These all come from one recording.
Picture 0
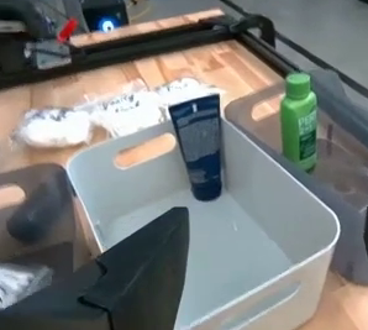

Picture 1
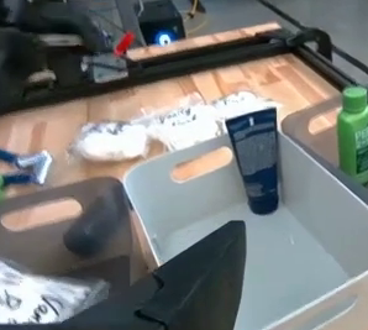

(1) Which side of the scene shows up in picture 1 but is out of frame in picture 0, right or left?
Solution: left
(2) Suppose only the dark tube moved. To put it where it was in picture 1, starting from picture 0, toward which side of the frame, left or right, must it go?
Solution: right
